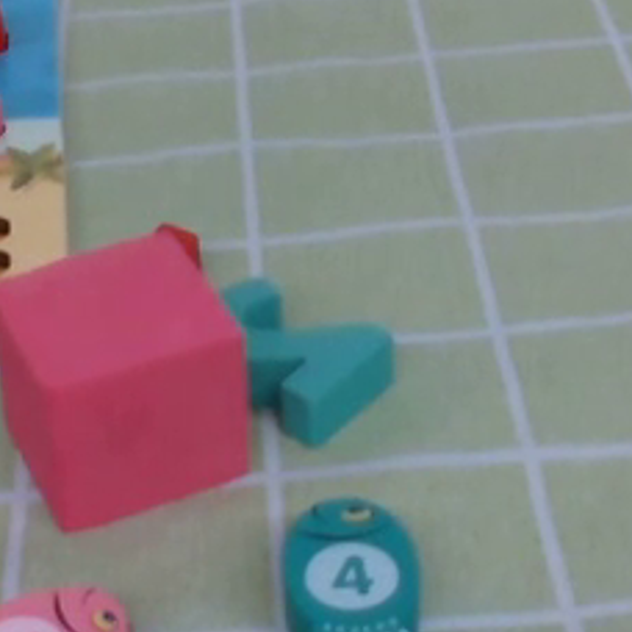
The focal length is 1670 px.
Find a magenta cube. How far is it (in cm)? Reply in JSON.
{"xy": [117, 345], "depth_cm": 29.8}
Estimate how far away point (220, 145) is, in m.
0.408
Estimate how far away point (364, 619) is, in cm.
27.7
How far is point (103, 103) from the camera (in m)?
0.426
